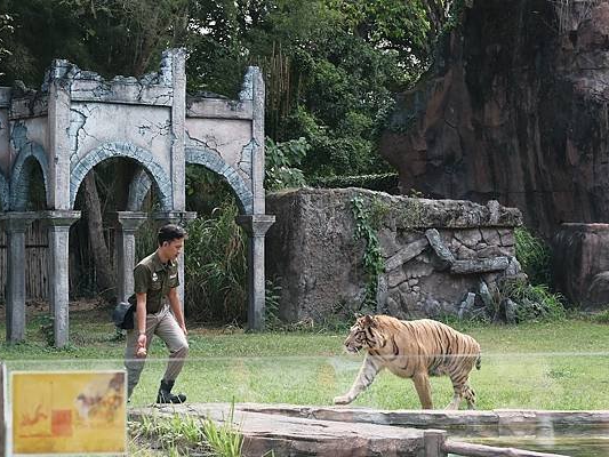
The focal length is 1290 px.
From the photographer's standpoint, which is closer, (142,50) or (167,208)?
(167,208)

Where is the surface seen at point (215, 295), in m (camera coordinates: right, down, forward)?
(-1.47, 1.10, 21.18)

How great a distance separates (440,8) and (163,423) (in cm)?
2876

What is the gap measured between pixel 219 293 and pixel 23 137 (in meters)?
4.70

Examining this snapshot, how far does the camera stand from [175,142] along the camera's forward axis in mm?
18360

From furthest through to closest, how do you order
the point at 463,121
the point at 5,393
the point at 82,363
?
the point at 463,121 > the point at 82,363 > the point at 5,393

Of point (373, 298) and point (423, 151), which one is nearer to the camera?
point (373, 298)

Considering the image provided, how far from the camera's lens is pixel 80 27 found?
23295mm

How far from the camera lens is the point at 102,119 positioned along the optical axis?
17.6 m

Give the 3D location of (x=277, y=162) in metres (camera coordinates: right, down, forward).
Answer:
(-0.52, -1.24, 24.20)

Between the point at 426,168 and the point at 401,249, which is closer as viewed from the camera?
the point at 401,249

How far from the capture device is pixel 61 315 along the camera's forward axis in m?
17.1

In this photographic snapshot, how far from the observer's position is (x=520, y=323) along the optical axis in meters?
21.0

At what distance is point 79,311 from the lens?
25.1 meters

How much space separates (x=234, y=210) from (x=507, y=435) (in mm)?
13717

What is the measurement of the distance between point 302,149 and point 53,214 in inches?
350

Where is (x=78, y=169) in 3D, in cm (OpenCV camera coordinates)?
(-307, -80, 1743)

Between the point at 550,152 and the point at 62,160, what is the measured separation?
36.3 feet

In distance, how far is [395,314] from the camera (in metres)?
20.9

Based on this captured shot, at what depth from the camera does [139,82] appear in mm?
17950

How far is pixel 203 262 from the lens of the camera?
21658mm

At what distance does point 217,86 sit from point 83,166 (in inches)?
376

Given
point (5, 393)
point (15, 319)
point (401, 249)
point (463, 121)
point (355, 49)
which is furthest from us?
point (355, 49)
